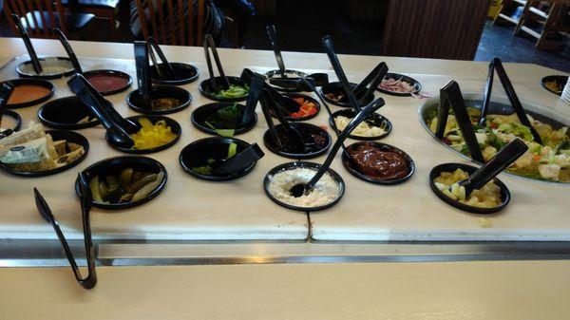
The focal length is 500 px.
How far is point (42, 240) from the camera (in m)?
0.80
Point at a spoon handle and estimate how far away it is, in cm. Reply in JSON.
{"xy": [342, 139], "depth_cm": 86.1}
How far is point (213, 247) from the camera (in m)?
0.81
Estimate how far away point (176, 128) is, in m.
1.04
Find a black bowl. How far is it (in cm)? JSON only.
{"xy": [117, 169], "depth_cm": 92.4}
